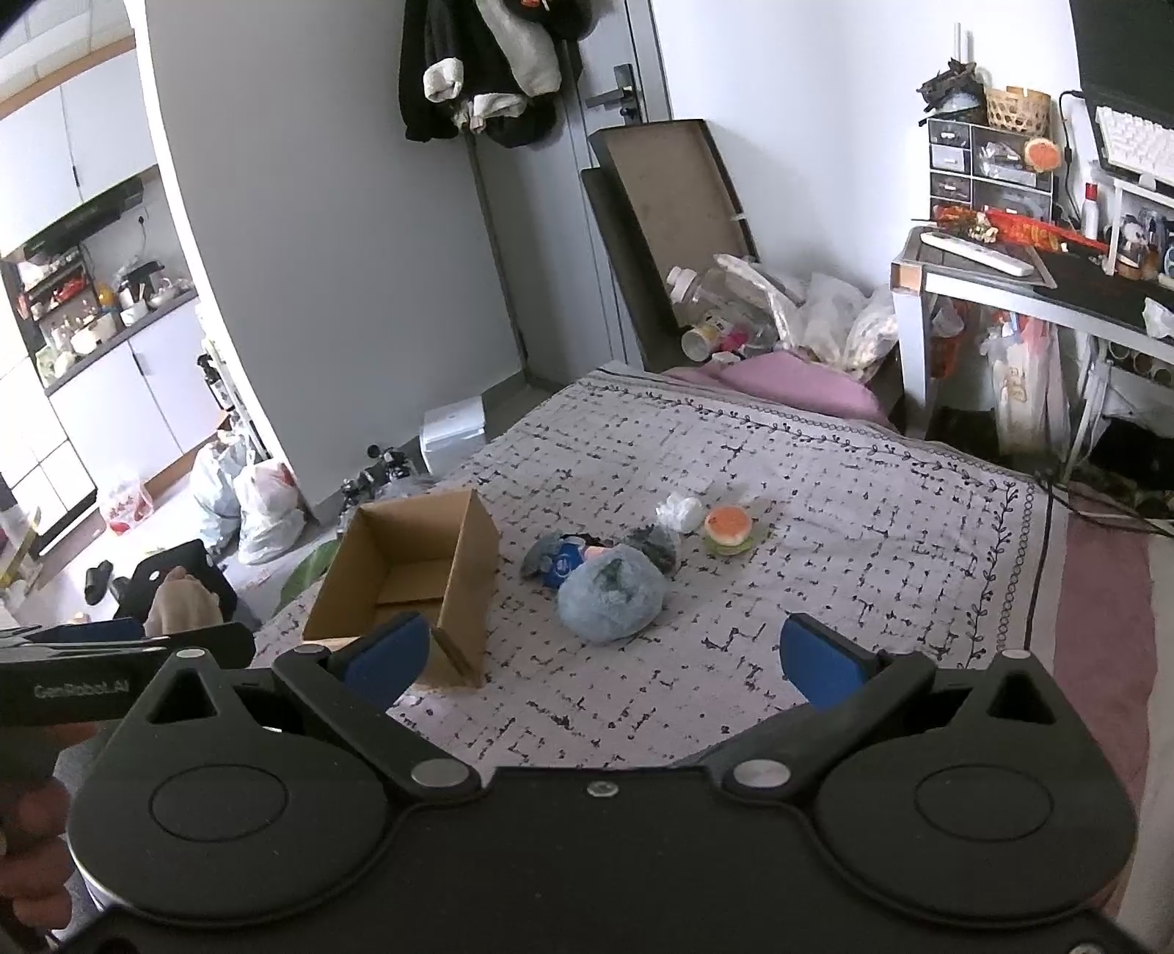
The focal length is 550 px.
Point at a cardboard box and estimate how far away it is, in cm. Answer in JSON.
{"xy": [417, 555], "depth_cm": 63.5}
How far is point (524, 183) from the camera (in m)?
1.478
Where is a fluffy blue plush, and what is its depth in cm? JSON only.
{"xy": [613, 594], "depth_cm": 46.5}
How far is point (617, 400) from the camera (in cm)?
84.0
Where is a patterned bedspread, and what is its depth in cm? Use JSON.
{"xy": [907, 544], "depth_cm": 50.5}
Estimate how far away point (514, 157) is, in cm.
143.5
